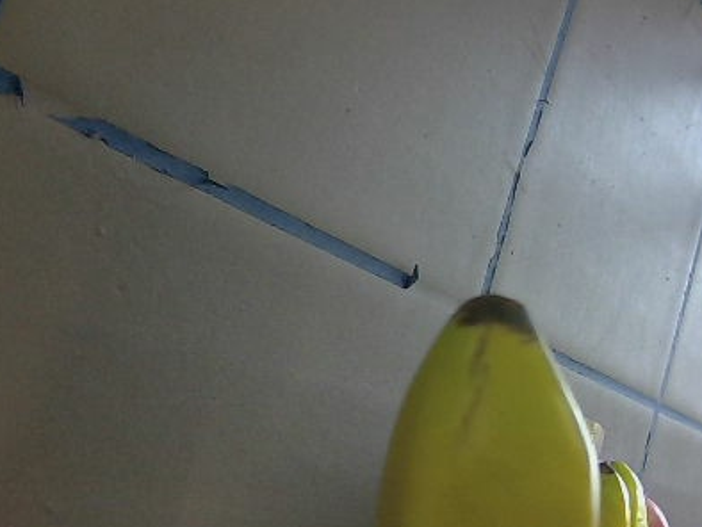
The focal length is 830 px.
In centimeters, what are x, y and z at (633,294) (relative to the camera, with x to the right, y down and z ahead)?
(28.1, 3.1, 81.5)

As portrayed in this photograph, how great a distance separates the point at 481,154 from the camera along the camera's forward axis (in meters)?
0.584

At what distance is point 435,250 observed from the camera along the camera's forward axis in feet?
1.836

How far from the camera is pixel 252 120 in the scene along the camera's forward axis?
427 mm

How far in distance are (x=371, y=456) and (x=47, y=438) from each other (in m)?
0.230

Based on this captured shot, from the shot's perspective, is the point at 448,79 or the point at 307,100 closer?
the point at 307,100

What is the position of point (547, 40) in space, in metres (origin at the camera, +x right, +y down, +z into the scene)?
(0.151, -0.172, 0.627)

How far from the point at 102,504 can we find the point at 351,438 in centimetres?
17.3

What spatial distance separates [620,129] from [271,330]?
0.435m

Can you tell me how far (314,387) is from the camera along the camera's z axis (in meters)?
0.491

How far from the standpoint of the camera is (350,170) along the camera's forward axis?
0.486 meters

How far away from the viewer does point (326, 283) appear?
1.595ft

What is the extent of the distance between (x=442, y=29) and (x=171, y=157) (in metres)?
0.223

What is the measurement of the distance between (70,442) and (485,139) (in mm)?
345

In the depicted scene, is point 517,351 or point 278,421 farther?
point 278,421

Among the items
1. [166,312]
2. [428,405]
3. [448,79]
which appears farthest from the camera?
[448,79]

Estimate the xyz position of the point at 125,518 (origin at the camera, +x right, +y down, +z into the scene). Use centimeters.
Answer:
(-10.8, 12.3, 40.6)

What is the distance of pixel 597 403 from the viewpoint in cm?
78.6

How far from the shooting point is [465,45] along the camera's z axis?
1.810 ft

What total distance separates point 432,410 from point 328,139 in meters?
0.365

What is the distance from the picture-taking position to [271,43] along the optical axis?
429 mm

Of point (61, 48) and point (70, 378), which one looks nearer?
point (61, 48)

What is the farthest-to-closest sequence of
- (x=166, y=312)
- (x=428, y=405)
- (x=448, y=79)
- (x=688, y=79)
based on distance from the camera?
(x=688, y=79) > (x=448, y=79) > (x=166, y=312) > (x=428, y=405)
